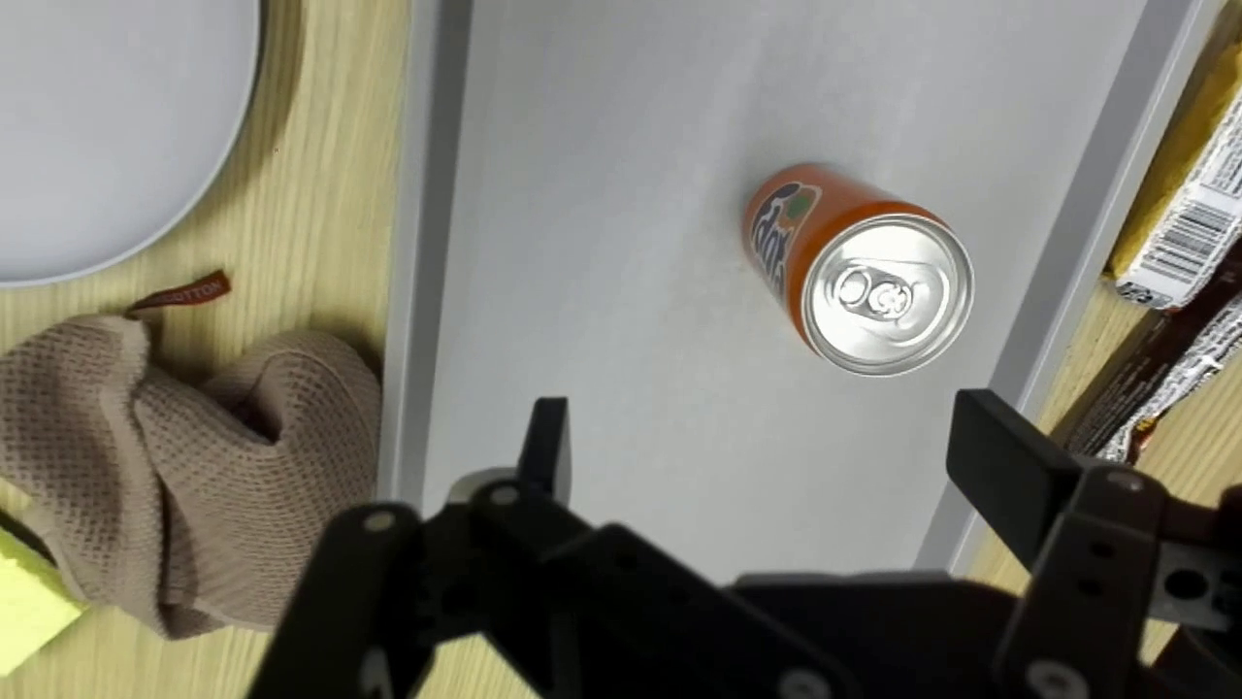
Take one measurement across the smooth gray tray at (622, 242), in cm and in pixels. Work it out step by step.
Real size: about 30.8 cm
Edges: (391, 289), (1089, 289)
Apparent size = 1089 - 391 = 698 px
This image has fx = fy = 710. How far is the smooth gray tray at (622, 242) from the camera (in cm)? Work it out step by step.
Distance from the camera = focal length * real size / apparent size = 710 * 30.8 / 698 = 31.3 cm
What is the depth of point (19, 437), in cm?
29.0
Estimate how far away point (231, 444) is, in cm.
28.2
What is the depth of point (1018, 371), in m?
0.337
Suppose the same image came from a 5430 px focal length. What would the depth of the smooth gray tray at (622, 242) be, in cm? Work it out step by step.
Distance from the camera = focal length * real size / apparent size = 5430 * 30.8 / 698 = 239.6 cm
